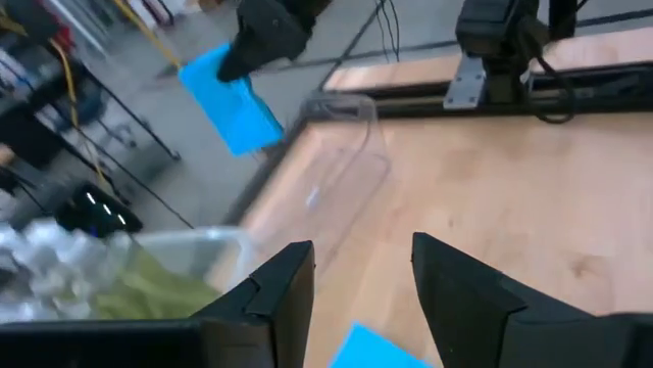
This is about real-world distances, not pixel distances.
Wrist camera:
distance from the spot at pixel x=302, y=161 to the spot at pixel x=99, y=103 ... 3.1 m
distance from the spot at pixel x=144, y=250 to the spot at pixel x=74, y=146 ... 3.3 m
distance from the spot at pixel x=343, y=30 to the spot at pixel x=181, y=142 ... 1.9 m
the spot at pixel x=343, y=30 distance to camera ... 3.2 m
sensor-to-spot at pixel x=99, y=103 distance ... 2.9 m
